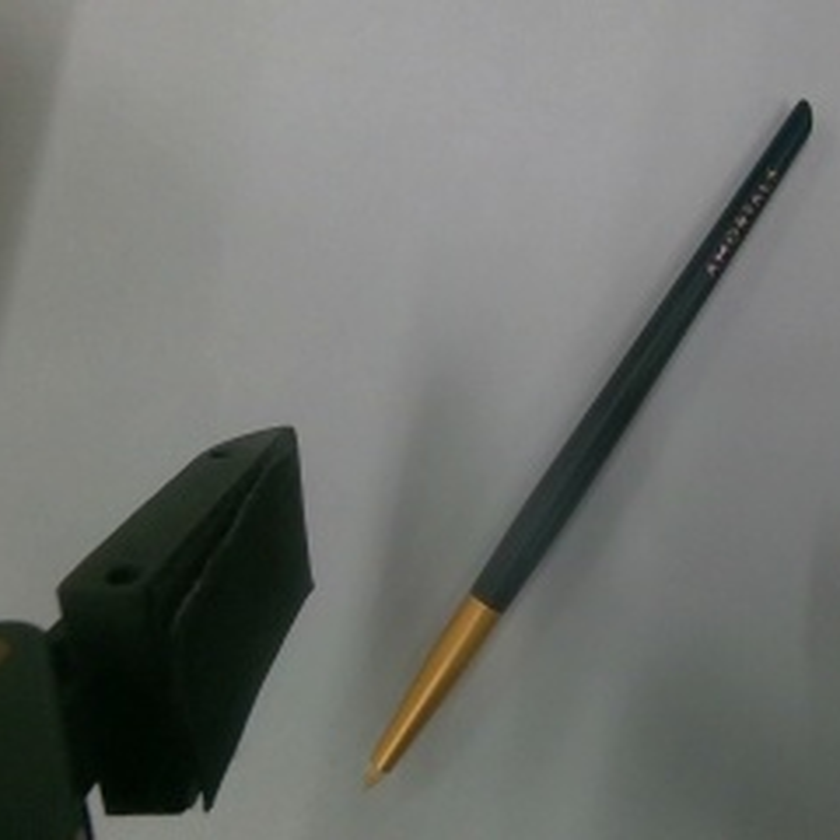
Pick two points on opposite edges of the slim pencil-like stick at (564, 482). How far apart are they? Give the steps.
Physical size ≈ 14.9 cm
Edges: (368, 777), (811, 113)
Size in the image = √((811 - 368)² + (777 - 113)²) = 798 px
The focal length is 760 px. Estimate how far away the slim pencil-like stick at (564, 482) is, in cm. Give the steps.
Distance = focal length × physical size / size in the image = 760 × 14.9 / 798 = 14.2 cm
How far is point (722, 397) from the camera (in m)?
0.143
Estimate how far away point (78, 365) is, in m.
0.145
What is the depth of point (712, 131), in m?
0.144
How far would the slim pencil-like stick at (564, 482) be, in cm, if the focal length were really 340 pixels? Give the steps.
Distance = focal length × physical size / size in the image = 340 × 14.9 / 798 = 6.3 cm
